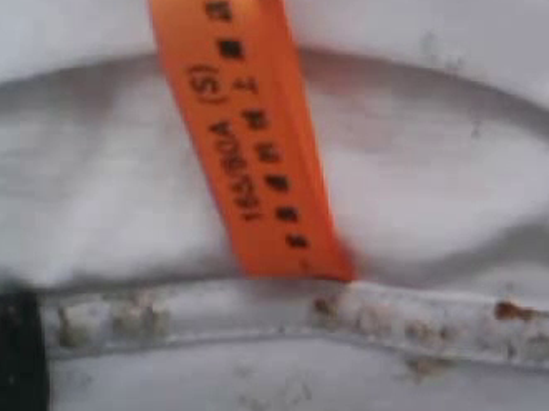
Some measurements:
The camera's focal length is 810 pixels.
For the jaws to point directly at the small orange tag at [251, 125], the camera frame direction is up.
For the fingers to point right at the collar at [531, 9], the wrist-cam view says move up.
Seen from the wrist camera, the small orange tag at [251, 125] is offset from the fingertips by 1.4 cm to the left.
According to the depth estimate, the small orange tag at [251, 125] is 9.2 cm from the camera.
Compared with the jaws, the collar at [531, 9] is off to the right.
